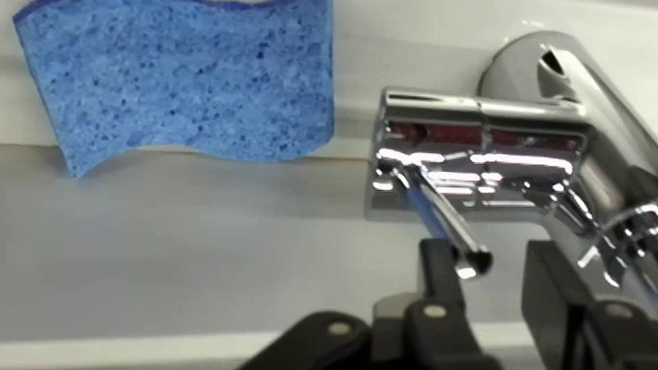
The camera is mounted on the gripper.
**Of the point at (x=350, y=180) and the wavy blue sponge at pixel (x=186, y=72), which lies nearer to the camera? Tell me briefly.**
Looks like the wavy blue sponge at pixel (x=186, y=72).

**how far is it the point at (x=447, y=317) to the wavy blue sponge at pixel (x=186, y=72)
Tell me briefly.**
Just about 161 mm.

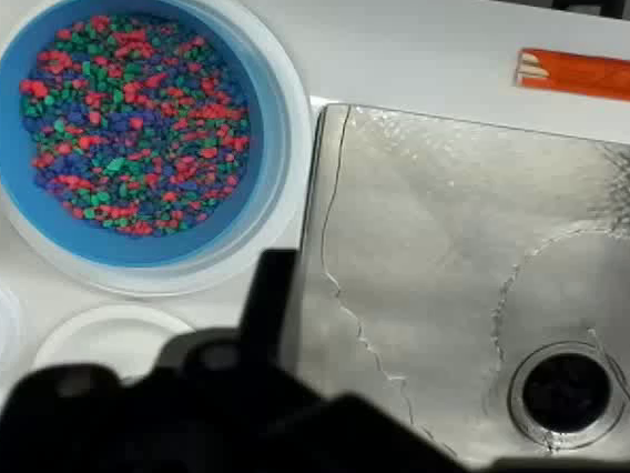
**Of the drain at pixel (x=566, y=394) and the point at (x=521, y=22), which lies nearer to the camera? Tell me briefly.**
Looks like the point at (x=521, y=22).

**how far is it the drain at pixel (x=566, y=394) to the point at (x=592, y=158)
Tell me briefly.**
Just about 240 mm.

